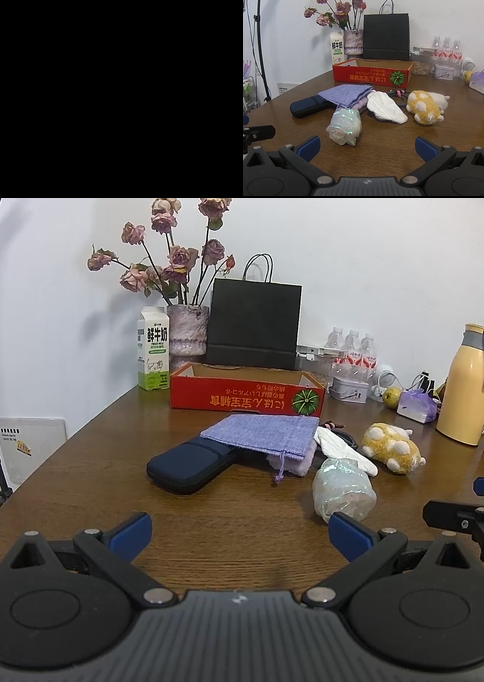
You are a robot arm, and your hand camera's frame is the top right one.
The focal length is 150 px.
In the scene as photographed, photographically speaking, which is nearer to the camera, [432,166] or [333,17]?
[432,166]

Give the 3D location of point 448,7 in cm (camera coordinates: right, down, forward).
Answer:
(47.4, -51.9, 60.3)

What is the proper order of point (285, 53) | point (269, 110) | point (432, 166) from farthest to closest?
1. point (285, 53)
2. point (269, 110)
3. point (432, 166)

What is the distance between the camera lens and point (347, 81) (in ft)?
1.99

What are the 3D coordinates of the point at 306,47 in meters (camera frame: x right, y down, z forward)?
(-0.447, -0.394, 1.027)

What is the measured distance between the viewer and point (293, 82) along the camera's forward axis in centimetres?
120.5

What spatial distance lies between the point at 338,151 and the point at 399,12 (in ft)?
2.63

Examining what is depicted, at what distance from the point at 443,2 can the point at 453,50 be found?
0.974ft

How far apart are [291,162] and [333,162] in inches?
6.60

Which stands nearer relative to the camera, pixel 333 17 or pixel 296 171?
pixel 296 171

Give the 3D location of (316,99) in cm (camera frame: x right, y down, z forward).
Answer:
(-12.8, 0.4, 38.2)

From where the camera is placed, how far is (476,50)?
0.63 metres

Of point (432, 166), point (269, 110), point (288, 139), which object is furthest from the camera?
point (269, 110)

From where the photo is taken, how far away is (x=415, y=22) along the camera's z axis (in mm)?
716

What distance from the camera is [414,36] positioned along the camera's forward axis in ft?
2.45

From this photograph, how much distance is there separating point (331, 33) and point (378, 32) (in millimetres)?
268

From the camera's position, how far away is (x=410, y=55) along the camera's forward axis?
70.4 cm

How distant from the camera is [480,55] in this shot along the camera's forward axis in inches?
24.73

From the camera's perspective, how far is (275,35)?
1088 millimetres

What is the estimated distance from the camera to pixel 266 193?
1.51 inches

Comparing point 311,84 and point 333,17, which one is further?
point 333,17

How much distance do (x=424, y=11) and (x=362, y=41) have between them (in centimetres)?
40.1

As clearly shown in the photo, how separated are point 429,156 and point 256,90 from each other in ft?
6.44
